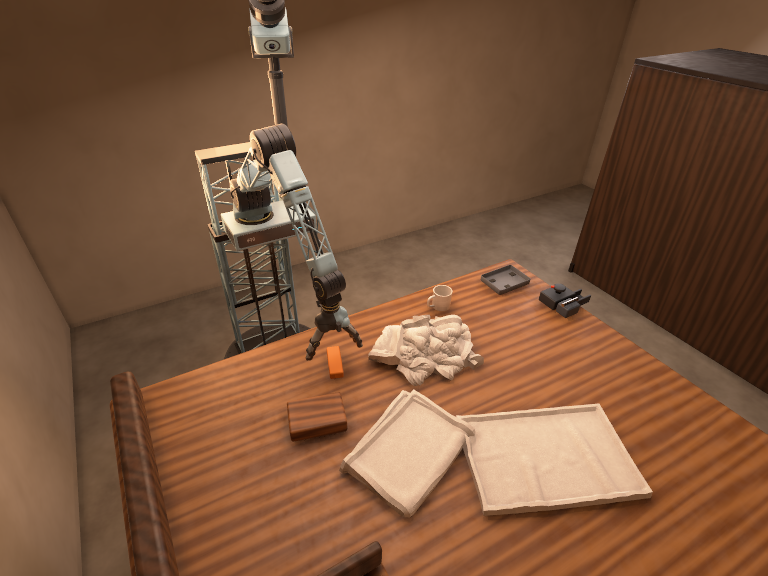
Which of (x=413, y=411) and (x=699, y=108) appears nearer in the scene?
(x=413, y=411)

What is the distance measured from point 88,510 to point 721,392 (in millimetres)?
3450

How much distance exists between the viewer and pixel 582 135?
4.710 metres

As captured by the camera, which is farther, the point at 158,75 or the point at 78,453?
the point at 158,75

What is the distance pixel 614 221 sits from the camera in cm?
323.7

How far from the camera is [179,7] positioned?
2438 mm

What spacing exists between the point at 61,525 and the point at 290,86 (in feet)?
8.610

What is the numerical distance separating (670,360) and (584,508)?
6.865ft

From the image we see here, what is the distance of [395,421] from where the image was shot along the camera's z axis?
4.761 feet

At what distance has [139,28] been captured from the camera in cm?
239.8

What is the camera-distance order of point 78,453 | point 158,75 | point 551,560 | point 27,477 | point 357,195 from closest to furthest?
point 551,560 → point 27,477 → point 78,453 → point 158,75 → point 357,195

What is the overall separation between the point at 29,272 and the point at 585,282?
374.0 cm

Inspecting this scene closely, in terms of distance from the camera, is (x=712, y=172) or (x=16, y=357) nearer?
(x=16, y=357)

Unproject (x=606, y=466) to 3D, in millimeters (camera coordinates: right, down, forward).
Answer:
(665, 534, 1355)

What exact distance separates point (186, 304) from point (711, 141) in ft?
11.453

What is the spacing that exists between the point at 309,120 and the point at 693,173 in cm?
244.4

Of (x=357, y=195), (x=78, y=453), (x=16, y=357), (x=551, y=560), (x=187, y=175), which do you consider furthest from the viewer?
(x=357, y=195)

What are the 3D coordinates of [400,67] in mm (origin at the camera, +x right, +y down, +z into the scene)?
(119, -1593, 3273)

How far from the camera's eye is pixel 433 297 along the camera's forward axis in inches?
75.14

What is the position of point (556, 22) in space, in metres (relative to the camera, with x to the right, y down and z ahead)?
(1.437, -2.211, 3.772)

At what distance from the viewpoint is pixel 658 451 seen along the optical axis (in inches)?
55.71

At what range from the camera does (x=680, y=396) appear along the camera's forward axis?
1.594m

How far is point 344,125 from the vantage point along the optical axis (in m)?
3.288
